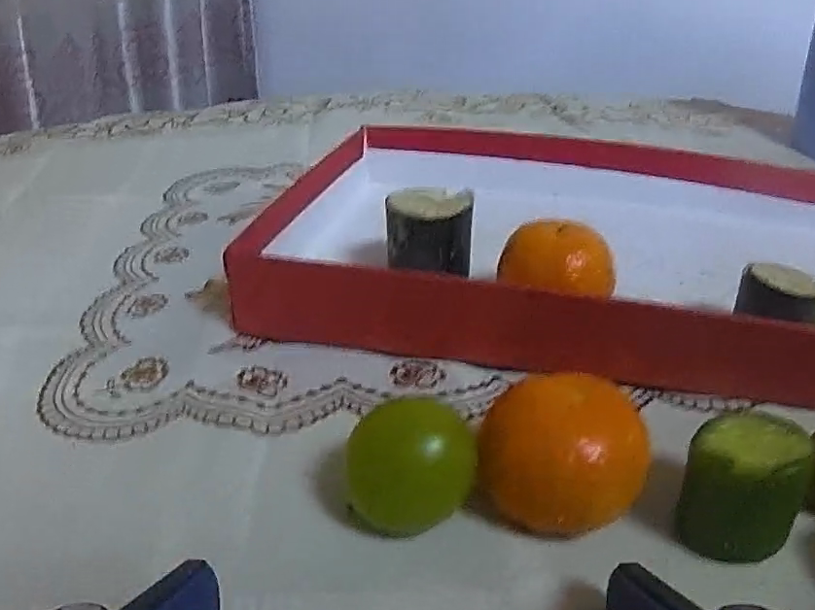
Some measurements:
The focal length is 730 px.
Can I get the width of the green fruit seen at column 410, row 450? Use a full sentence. The green fruit seen at column 410, row 450 has a width of 0.03 metres.
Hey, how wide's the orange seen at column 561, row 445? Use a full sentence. In reality, the orange seen at column 561, row 445 is 0.04 metres wide.
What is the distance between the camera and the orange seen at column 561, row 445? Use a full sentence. In this image, the depth of the orange seen at column 561, row 445 is roughly 0.17 metres.
